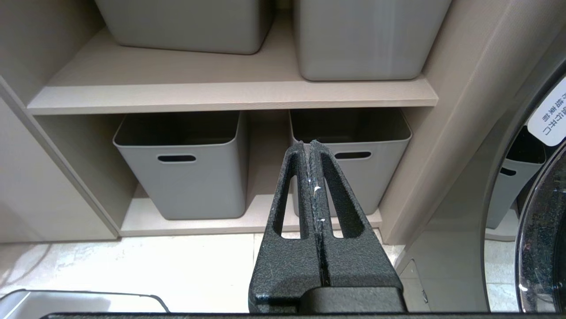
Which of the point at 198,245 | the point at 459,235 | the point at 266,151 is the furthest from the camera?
the point at 266,151

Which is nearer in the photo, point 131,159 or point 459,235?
point 459,235

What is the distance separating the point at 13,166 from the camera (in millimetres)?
548

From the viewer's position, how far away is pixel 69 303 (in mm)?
445

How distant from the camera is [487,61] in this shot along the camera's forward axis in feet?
1.32

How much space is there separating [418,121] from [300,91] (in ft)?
0.85

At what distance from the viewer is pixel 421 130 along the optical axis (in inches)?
22.60

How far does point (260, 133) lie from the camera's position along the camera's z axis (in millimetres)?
1027

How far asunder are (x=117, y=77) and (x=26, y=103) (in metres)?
0.15

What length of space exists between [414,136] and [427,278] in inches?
11.32

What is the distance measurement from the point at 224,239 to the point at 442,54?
672 mm

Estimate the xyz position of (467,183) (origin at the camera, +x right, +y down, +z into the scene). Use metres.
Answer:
(0.301, 0.038, 0.458)

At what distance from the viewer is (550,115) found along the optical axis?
30.6cm

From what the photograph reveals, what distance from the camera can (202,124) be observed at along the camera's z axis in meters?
0.88

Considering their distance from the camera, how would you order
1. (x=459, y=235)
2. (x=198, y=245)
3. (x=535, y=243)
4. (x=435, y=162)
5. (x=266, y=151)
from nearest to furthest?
(x=535, y=243), (x=459, y=235), (x=435, y=162), (x=198, y=245), (x=266, y=151)

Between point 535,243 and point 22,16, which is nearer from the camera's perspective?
point 535,243

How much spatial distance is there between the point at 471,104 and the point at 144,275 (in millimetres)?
809

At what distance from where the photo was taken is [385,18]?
0.45 meters

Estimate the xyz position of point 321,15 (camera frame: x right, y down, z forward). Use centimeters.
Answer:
(6.1, -22.6, 44.3)

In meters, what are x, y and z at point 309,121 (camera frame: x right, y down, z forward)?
(0.084, -0.120, 0.878)

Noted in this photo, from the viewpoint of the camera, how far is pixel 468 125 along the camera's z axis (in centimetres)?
48.2

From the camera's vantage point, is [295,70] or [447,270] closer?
[447,270]

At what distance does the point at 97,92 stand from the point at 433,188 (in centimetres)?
68.8
